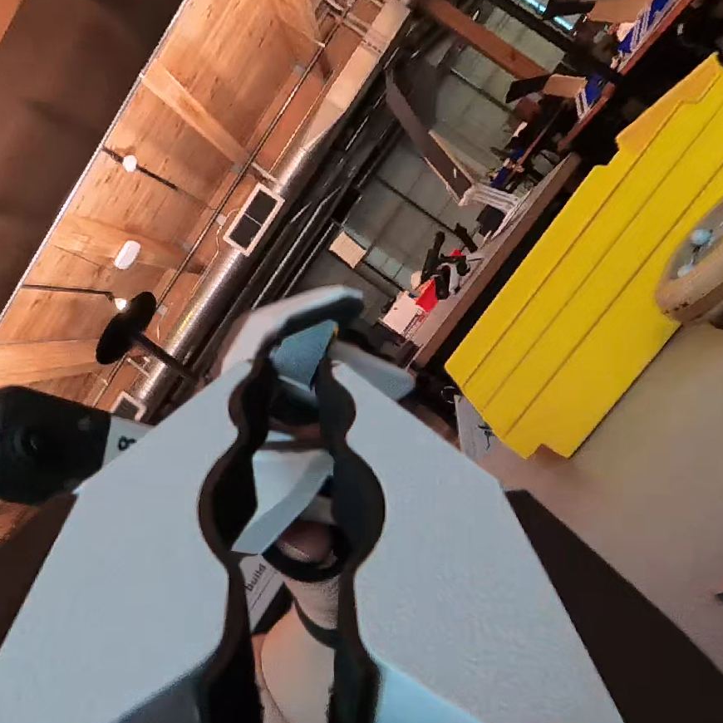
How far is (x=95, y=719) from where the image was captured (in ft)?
0.198

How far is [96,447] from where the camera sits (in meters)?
0.268

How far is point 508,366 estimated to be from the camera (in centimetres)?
50.7

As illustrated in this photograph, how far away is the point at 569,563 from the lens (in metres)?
0.084

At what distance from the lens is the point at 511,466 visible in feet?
2.124

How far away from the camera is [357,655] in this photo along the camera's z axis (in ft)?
0.227

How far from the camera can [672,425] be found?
410mm

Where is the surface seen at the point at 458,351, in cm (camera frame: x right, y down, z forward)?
(9.7, -0.3, 71.1)

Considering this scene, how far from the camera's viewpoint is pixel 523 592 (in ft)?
0.259

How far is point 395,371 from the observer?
20.8 cm
